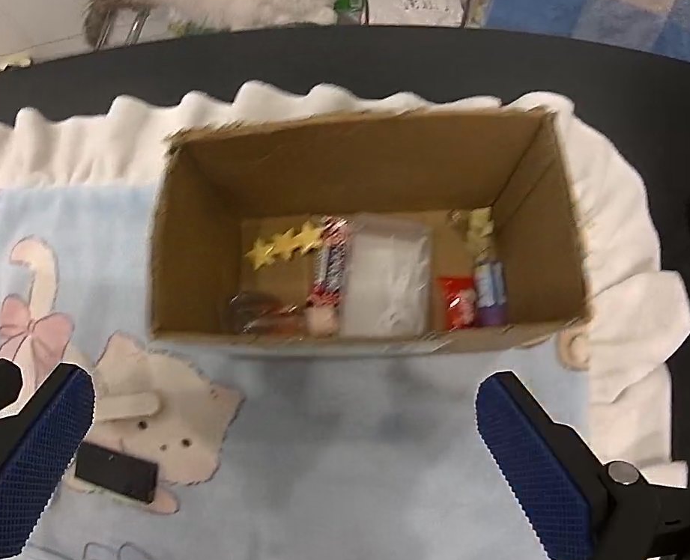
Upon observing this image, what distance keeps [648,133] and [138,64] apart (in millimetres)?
513

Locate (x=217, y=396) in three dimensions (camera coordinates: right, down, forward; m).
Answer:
(-0.088, 0.084, 0.311)

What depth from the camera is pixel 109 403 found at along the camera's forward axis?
306 millimetres

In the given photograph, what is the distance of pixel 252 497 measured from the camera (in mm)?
292

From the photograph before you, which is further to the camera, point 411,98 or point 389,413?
point 411,98

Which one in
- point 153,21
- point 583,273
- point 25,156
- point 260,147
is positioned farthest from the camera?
point 153,21

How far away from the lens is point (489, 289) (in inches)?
11.84

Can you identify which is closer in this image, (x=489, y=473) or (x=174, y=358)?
(x=489, y=473)

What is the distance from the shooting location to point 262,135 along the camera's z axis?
219mm

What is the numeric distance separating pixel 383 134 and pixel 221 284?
13.9 cm

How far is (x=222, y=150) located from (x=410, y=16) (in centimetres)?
108.7

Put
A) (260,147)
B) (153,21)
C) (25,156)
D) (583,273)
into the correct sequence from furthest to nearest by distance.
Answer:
1. (153,21)
2. (25,156)
3. (260,147)
4. (583,273)

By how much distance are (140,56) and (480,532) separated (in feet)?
1.722

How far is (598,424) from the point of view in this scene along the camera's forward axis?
286 millimetres

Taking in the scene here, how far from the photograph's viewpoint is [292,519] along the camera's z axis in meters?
0.287

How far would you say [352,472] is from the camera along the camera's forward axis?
294 millimetres

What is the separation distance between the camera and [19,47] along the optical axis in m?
1.281

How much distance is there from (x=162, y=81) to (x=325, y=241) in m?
0.239

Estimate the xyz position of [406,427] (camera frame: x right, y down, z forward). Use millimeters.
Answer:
(43, 100, 300)

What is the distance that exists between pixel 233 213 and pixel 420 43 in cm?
24.1

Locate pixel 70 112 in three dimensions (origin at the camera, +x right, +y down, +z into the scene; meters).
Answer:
(-0.280, -0.170, 0.390)

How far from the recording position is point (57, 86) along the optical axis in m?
0.402

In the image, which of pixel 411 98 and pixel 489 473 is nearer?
pixel 489 473
